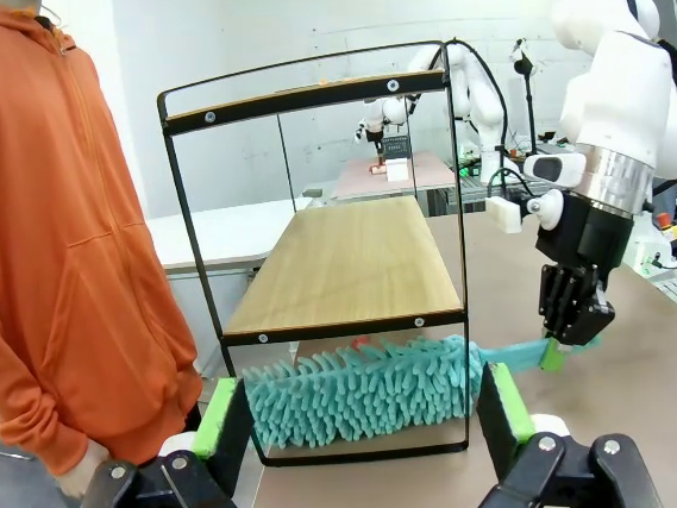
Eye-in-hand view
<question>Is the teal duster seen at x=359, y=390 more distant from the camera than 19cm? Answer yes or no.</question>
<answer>yes</answer>
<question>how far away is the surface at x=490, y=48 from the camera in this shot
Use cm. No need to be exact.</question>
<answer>approximately 313cm</answer>
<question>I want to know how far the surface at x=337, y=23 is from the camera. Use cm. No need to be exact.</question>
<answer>approximately 317cm</answer>
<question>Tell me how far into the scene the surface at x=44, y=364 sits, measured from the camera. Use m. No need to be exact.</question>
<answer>approximately 0.43m</answer>
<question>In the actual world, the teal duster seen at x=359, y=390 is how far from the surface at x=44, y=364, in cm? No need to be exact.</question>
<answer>approximately 38cm</answer>
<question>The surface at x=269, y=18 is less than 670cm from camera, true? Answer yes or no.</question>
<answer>yes</answer>
